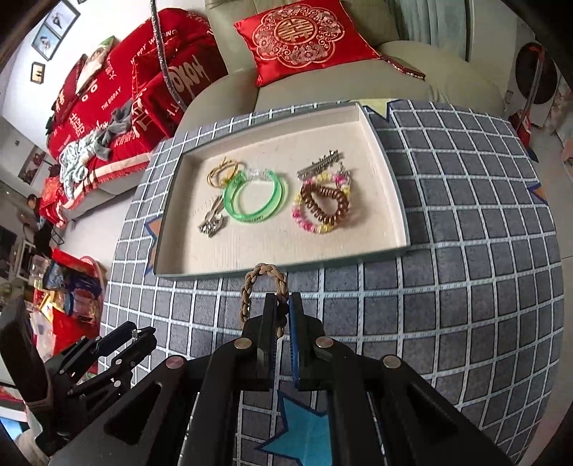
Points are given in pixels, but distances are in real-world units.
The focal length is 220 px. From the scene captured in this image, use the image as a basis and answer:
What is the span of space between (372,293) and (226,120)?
0.381 meters

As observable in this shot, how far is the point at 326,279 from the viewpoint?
0.212m

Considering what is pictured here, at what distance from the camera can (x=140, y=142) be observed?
0.723 m

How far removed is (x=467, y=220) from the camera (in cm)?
17.7

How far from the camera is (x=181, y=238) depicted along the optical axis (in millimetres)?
293

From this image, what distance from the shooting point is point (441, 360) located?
145mm

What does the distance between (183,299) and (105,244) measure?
5.429 ft

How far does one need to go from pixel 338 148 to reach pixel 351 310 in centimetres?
19.9

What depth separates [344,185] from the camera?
0.221 meters

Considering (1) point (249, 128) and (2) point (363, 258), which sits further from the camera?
(1) point (249, 128)

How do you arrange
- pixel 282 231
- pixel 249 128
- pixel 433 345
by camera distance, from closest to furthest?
pixel 433 345
pixel 282 231
pixel 249 128

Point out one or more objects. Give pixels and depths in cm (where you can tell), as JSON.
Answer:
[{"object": "green bangle", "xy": [254, 201]}, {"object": "shallow beige tray", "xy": [274, 246], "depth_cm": 24.0}, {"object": "braided tan rope bracelet", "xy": [247, 290]}, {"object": "blue star", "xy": [304, 430], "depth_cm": 16.2}]

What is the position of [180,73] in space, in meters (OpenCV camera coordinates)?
(-0.444, -0.758, 0.679)

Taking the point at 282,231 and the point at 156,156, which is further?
the point at 156,156

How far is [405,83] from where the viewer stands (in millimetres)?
368

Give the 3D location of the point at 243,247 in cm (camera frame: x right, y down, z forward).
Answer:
(-4.3, 0.3, 25.2)

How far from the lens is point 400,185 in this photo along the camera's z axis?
0.717 feet

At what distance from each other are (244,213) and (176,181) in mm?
139
